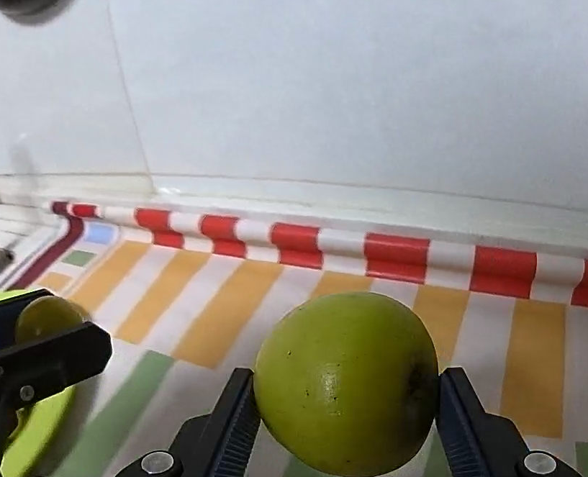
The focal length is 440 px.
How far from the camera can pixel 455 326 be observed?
265 mm

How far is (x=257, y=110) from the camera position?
12.11 inches

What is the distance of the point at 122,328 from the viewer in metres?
0.31

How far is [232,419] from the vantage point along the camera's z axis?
9.3cm

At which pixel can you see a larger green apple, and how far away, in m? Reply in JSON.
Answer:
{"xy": [347, 393], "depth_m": 0.087}

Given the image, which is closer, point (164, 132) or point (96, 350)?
point (96, 350)

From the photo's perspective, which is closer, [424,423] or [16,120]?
[424,423]

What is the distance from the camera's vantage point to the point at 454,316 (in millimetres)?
273

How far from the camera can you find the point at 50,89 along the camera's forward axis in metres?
0.38

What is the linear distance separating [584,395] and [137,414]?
0.27 meters

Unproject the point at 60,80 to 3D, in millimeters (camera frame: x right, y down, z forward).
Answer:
(-227, -151, 365)

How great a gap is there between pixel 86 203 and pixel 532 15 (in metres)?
0.41

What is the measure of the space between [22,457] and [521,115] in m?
0.36

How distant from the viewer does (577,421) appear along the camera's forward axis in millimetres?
190

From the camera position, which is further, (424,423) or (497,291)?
(497,291)

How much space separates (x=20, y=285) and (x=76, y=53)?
0.23 m

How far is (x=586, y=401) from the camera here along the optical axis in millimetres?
199

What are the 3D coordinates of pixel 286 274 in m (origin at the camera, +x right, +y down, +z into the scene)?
(-0.006, 0.027, 0.336)
